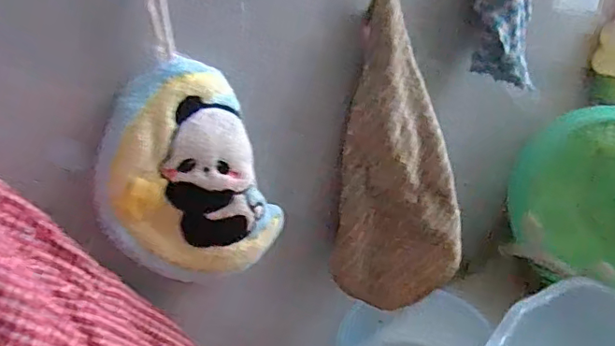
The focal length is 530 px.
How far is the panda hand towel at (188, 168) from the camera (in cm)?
47.8
